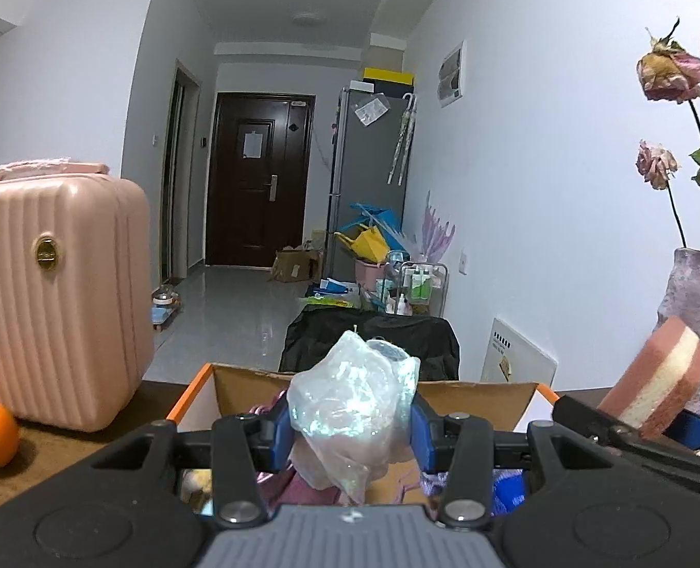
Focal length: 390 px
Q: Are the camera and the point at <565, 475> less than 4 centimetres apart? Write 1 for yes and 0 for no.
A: 0
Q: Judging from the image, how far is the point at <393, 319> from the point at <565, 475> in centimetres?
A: 106 centimetres
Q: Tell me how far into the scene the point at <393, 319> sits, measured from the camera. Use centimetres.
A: Roughly 112 centimetres from the viewpoint.
